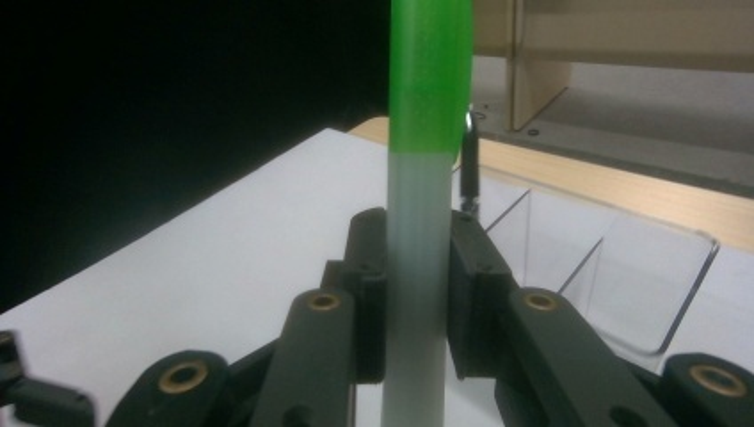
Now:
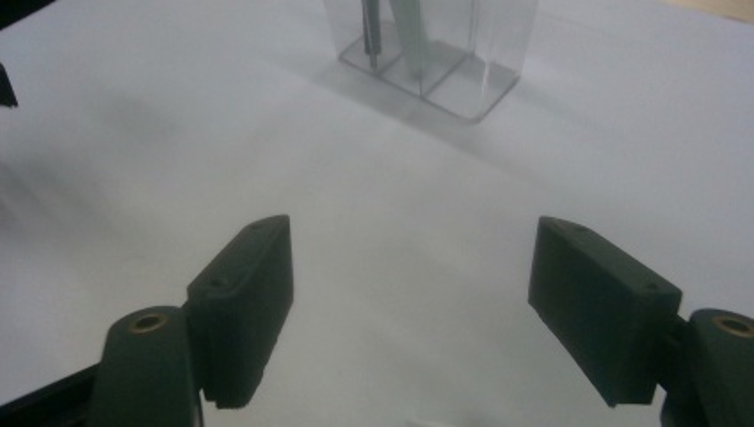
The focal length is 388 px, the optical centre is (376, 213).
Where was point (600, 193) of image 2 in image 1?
out of view
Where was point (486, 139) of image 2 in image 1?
out of view
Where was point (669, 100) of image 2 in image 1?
out of view
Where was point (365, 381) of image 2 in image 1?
out of view
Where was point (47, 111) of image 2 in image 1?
[119, 364]
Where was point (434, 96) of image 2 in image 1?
hidden
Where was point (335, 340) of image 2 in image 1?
out of view
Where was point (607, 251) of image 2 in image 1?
on the gripper
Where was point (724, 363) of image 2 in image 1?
on the gripper
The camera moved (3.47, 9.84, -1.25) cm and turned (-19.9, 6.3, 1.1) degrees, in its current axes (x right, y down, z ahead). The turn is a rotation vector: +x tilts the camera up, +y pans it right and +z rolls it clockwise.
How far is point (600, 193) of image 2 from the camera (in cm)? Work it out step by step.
Match in image 1: out of view, so can't triangulate
Depth ≈ 21.1 cm
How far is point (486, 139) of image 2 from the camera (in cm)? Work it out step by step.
Match in image 1: out of view, so can't triangulate
Depth ≈ 24.0 cm
